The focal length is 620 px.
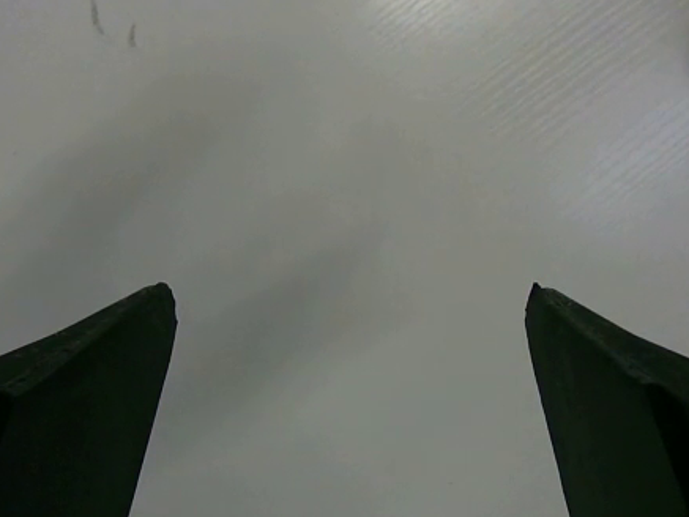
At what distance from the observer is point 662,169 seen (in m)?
0.294

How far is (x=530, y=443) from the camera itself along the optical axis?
0.343 meters

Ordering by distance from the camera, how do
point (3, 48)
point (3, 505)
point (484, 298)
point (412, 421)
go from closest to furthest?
point (3, 505), point (3, 48), point (484, 298), point (412, 421)

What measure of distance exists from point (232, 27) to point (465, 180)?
5.02 inches

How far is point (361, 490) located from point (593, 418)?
0.879ft

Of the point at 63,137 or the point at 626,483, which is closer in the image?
the point at 626,483

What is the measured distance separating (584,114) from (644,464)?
23.3cm

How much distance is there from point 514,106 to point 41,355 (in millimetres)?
237

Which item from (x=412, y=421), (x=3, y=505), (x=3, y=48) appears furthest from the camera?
(x=412, y=421)

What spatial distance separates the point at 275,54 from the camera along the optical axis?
27.2 cm

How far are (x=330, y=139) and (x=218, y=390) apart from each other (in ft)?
0.467

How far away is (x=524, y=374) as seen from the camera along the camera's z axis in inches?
12.95

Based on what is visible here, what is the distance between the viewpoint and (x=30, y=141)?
283 millimetres

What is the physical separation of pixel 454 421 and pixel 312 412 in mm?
77

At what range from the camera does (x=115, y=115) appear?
0.918ft

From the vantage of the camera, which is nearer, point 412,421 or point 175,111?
point 175,111

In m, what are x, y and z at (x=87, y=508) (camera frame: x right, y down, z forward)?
(-0.044, 0.043, 0.110)

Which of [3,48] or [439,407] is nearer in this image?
[3,48]

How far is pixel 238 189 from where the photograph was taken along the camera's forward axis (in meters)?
0.292

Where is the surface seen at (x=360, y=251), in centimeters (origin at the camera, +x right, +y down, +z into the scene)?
(0.8, -0.4, 30.4)

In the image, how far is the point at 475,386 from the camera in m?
0.331

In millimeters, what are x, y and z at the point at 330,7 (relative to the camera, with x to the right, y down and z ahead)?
(-6, -111, 266)

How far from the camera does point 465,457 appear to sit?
34.5 cm
